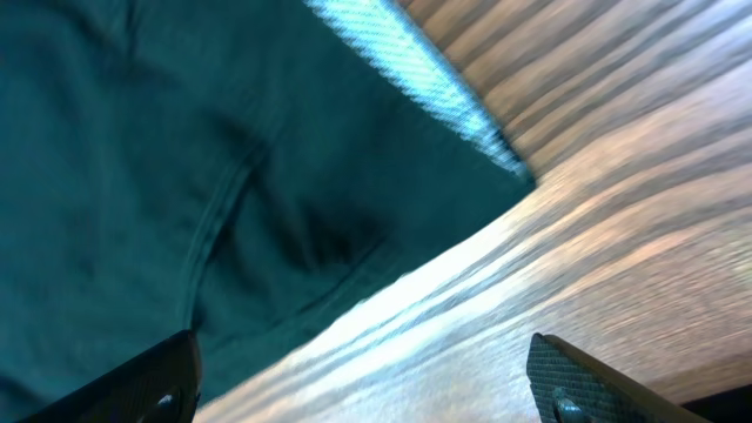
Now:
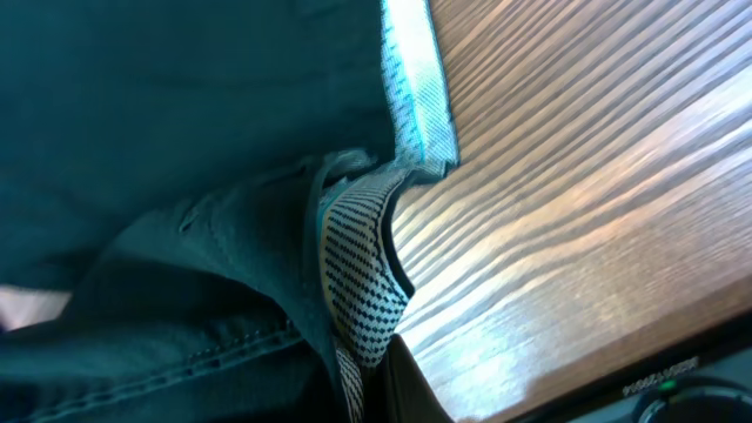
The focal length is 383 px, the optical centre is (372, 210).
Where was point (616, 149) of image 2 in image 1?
out of view
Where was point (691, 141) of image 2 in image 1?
out of view
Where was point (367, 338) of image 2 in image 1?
moved
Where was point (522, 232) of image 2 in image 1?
[651, 144]
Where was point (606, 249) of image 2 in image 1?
out of view
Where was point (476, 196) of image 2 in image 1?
[550, 66]
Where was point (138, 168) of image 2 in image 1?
out of view
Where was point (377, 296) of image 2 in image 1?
moved
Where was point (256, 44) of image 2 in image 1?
out of view
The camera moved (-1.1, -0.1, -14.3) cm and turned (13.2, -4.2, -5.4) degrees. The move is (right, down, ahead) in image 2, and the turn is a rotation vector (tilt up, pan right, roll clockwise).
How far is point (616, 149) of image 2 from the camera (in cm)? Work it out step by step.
Match in image 1: out of view, so can't triangulate
Depth by eye ≈ 21.1 cm
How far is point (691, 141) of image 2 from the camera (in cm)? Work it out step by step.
Match in image 1: out of view, so can't triangulate
Depth by eye ≈ 20.0 cm
